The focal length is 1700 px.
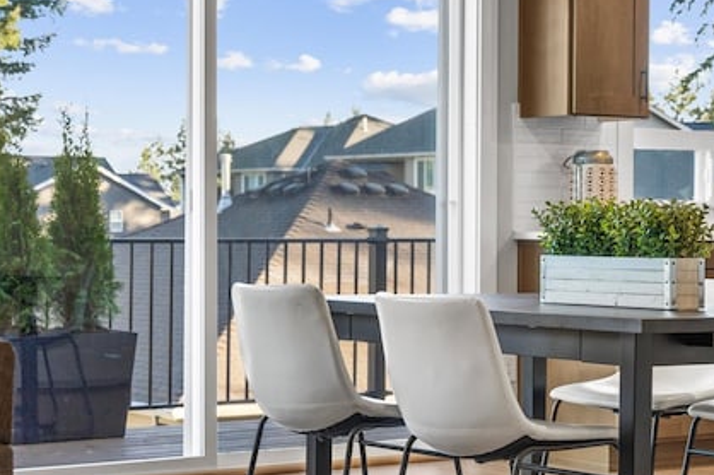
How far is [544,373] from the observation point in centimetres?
502

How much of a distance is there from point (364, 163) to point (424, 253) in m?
0.48

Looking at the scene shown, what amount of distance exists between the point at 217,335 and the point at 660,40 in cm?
255

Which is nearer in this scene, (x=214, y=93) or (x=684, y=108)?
(x=214, y=93)

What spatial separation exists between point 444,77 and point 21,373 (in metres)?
2.21

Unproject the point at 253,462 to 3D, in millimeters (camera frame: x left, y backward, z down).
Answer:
(280, -4616, 609)

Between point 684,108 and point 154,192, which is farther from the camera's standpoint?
point 684,108

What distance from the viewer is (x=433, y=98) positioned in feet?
23.6

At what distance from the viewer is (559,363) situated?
264 inches

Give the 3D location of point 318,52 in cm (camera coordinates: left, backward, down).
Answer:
(15, -689, -75)

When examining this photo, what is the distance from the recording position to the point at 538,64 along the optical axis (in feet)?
23.2

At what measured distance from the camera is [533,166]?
23.6ft

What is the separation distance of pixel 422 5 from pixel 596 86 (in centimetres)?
83

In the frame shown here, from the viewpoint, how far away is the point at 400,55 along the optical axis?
23.3 feet

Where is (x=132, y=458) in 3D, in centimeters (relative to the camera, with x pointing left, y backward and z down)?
(84, -640, 83)

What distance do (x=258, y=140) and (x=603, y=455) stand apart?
1.84 m

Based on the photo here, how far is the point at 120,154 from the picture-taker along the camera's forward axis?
6.42 metres

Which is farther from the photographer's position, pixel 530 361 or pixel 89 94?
pixel 89 94

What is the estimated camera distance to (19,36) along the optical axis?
619 cm

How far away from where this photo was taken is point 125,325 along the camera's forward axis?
643 centimetres

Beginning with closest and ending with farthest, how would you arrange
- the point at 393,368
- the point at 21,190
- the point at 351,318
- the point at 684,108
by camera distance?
1. the point at 393,368
2. the point at 351,318
3. the point at 21,190
4. the point at 684,108

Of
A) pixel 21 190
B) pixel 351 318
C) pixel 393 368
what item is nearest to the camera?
pixel 393 368

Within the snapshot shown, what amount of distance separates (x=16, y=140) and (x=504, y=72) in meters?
2.11
